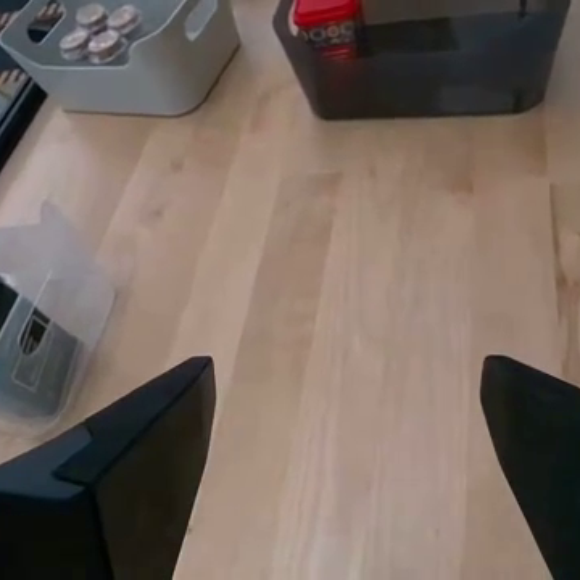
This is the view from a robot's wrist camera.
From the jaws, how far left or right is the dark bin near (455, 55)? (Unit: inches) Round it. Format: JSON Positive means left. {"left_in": -4}
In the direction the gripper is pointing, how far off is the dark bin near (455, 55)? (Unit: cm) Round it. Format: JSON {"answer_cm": 29}
